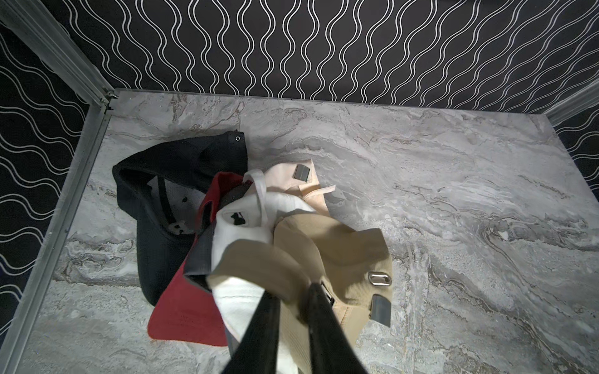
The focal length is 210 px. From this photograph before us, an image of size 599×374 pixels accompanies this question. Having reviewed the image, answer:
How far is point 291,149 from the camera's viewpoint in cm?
44.6

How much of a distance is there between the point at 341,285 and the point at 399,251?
23.7 cm

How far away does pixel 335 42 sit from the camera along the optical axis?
413 mm

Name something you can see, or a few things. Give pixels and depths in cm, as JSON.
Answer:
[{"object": "black cap", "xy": [169, 194], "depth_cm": 37.3}]

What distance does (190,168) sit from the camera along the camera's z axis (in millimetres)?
331

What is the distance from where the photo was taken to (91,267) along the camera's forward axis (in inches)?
12.72

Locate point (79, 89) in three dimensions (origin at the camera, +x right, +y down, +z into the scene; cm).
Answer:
(-44.9, -16.9, 43.4)

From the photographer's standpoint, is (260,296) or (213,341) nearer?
(260,296)

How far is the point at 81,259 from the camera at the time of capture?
32.5cm

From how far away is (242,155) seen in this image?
403mm

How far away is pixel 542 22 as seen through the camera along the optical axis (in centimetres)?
39.0

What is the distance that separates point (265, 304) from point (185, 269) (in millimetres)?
153

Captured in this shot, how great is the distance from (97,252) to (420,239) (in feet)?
1.83

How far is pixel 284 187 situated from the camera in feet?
0.94

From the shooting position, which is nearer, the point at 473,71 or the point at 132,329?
the point at 132,329

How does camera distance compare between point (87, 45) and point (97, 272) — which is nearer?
point (97, 272)

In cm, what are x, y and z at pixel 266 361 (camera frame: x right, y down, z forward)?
(-0.8, 5.1, 6.1)

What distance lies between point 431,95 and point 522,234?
1.126 feet
